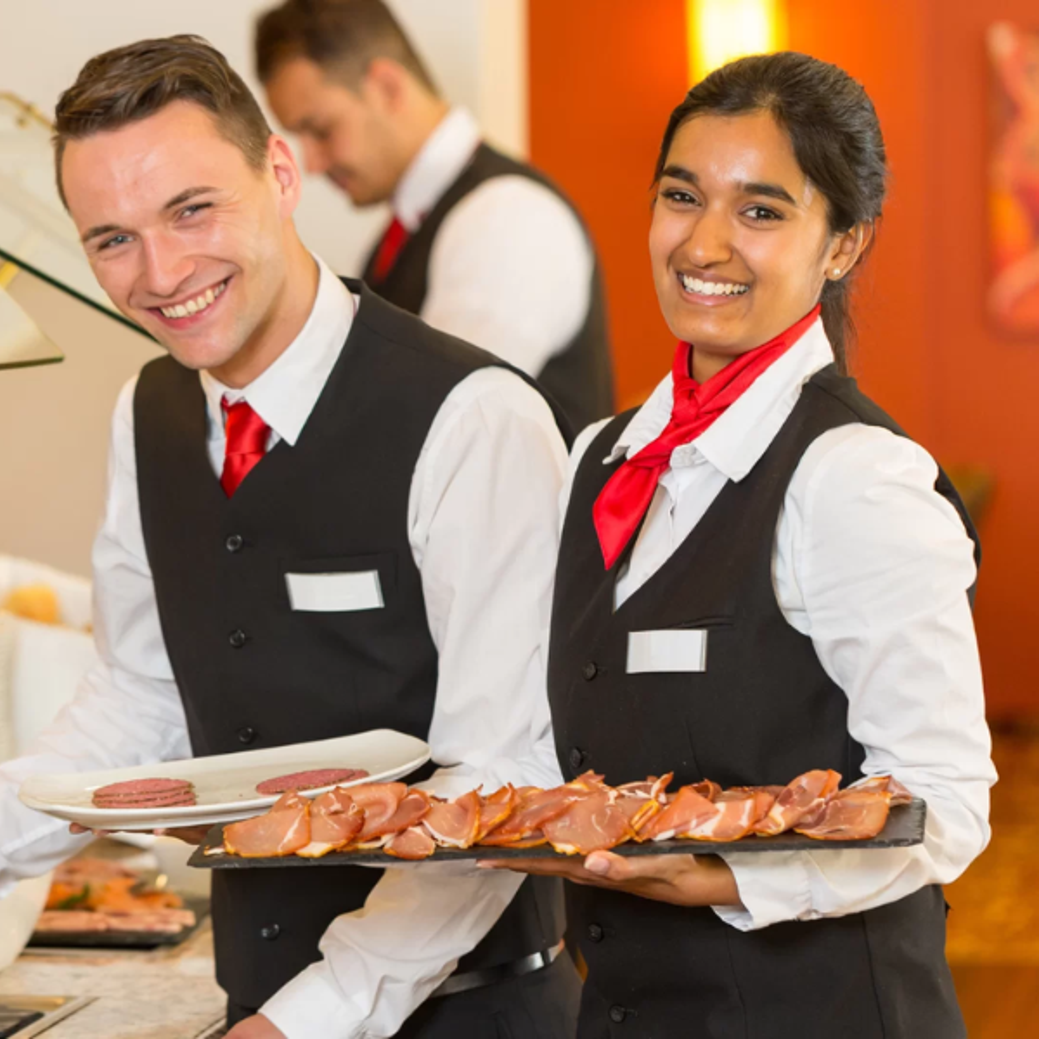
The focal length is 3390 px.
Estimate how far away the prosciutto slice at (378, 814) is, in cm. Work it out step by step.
Edge pixels: (342, 789), (407, 789)
Physical size ≈ 5.1 cm
Apparent size = 407 − 342 = 65 px
Depth = focal length × physical size / apparent size = 3390 × 5.1 / 65 = 266.0 cm
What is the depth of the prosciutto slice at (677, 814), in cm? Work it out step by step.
Edge pixels: (635, 838), (719, 787)
Physical size ≈ 7.4 cm
Apparent size = √((719 − 635)² + (838 − 787)²) = 98 px
Depth = focal length × physical size / apparent size = 3390 × 7.4 / 98 = 256.0 cm
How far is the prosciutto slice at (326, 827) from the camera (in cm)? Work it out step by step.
Edge pixels: (338, 787), (318, 857)
Physical size ≈ 5.6 cm
Apparent size = √((338 − 318)² + (857 − 787)²) = 73 px
Depth = focal length × physical size / apparent size = 3390 × 5.6 / 73 = 260.1 cm
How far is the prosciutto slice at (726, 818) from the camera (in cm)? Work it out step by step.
Edge pixels: (684, 834), (774, 796)
Physical size ≈ 7.3 cm
Apparent size = √((774 − 684)² + (834 − 796)²) = 98 px
Depth = focal length × physical size / apparent size = 3390 × 7.3 / 98 = 252.5 cm
